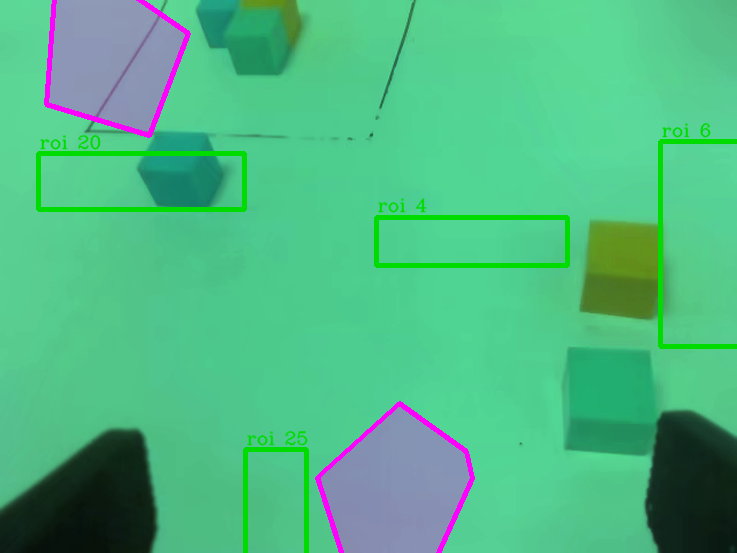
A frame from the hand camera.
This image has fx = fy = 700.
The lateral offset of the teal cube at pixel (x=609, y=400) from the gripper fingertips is 12.0 cm to the right.
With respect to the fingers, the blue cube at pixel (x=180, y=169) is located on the left.
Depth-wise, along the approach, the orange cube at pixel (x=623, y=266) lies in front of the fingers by 25.8 cm.
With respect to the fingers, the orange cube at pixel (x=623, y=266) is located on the right.
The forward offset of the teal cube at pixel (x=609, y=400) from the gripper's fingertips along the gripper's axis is 19.2 cm.
